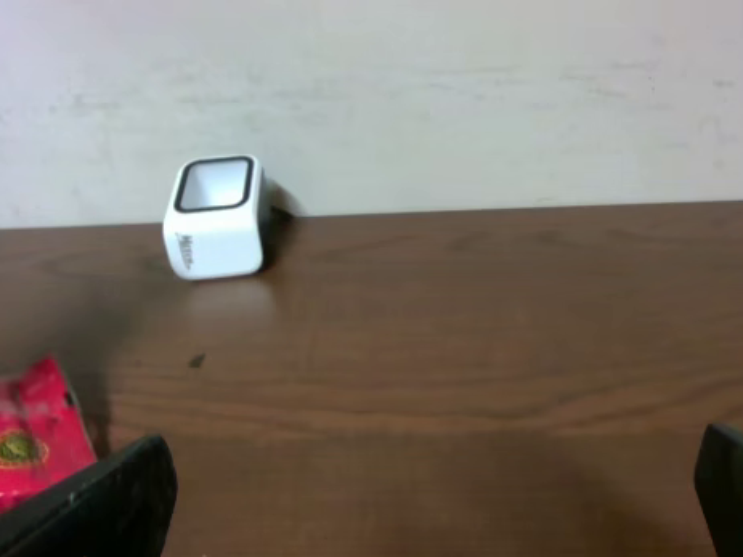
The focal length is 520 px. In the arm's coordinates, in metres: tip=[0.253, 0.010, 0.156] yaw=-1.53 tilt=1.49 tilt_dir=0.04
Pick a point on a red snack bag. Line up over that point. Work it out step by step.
Red snack bag: pixel (7, 426)
Where the gripper would land: below the picture
Error right in the picture: about -0.267 m
Error up in the picture: about 0.167 m
Picture right, in the arm's axes = (cos(yaw), sin(yaw)) = (cos(-1.53), sin(-1.53)) = (0.041, -0.999)
Picture up, in the arm's axes = (-sin(yaw), cos(yaw)) = (0.999, 0.041)
Move = error right * picture right + error up * picture up = -0.267 * (0.041, -0.999) + 0.167 * (0.999, 0.041) = (0.156, 0.274) m
Goal = tip + move = (0.253, 0.010) + (0.156, 0.274) = (0.409, 0.284) m
Length of the move = sqrt(0.156^2 + 0.274^2) = 0.315 m
Lined up already (within 0.02 m)? 0.315 >= 0.02, so no
